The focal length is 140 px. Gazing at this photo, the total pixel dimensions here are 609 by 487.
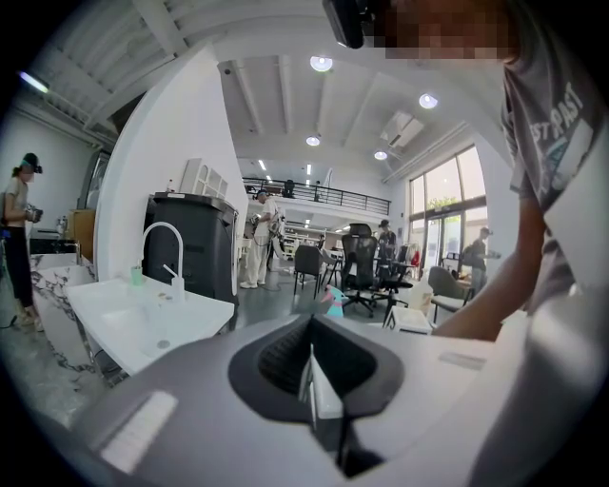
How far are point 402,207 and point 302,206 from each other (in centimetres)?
438.6

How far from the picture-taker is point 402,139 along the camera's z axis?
410.9 cm

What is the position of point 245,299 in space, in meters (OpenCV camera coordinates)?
(-0.854, 0.753, 1.760)

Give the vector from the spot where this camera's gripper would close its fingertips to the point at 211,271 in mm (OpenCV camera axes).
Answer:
(-641, 132, 713)

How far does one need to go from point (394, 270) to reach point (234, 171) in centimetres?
405.1

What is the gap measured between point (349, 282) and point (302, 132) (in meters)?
6.851

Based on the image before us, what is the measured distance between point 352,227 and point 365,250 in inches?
13.71

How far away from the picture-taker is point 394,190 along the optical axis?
235.62 inches

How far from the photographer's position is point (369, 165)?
6.020 metres

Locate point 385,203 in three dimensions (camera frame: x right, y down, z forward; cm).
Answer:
(366.0, -191.1, 619.3)

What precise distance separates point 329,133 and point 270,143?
269.1 cm

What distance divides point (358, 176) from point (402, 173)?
6.642ft

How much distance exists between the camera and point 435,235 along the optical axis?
13.589 ft

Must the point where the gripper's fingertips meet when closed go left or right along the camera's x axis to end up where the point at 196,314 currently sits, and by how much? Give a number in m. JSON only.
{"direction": "left", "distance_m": 0.456}

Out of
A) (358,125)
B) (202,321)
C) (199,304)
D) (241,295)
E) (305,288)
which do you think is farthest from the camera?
(358,125)

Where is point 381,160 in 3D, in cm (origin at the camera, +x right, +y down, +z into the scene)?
(352.8, -405.8, 598.2)

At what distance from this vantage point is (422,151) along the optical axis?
3.755m

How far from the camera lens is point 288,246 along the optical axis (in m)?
6.741

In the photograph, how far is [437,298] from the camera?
1.180 meters

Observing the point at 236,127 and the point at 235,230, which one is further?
the point at 236,127

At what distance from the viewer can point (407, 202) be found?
530.5cm

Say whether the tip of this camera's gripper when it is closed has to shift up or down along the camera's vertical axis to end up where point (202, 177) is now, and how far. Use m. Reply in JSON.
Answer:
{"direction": "up", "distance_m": 1.094}

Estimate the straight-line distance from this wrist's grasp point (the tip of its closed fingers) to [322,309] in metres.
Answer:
1.908

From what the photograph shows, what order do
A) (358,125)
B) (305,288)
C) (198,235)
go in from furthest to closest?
1. (358,125)
2. (305,288)
3. (198,235)

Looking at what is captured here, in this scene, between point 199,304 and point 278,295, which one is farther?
point 278,295

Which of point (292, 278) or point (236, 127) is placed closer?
point (292, 278)

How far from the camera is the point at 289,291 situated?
2.362 metres
